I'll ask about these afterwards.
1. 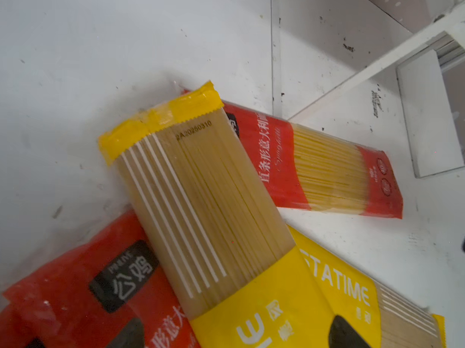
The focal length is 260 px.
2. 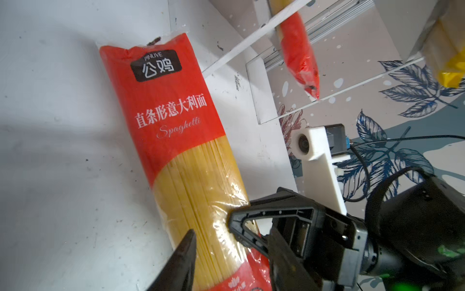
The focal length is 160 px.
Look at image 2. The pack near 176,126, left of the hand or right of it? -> left
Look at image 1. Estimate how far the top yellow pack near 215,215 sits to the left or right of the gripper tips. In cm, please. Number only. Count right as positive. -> -1.1
